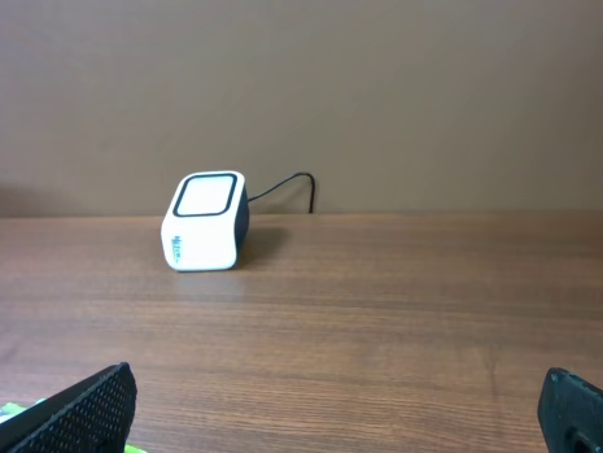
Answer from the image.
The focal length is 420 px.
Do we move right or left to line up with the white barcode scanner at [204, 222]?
The answer is left.
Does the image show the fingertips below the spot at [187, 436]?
No.
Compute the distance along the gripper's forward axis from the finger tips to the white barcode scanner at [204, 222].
37.6 cm.
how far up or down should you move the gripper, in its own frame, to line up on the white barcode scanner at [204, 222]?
Go 12.1 cm down.
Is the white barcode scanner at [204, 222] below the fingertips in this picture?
No.
